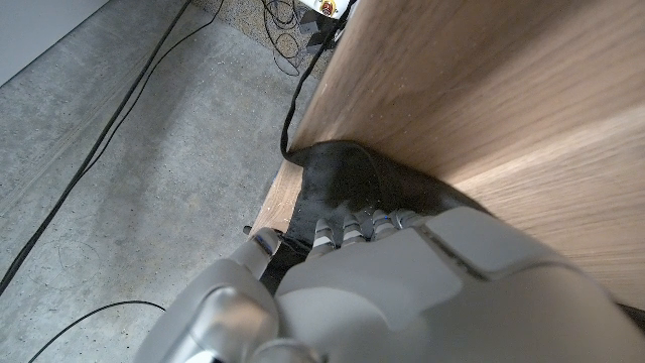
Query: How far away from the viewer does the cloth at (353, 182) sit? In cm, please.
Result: 14.7 cm
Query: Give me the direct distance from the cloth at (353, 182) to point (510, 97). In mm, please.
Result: 85 mm
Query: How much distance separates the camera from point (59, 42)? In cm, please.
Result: 78.6 cm
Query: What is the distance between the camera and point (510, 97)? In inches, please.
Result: 3.8 in
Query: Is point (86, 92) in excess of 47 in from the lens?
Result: Nope
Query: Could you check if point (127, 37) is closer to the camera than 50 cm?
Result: Nope
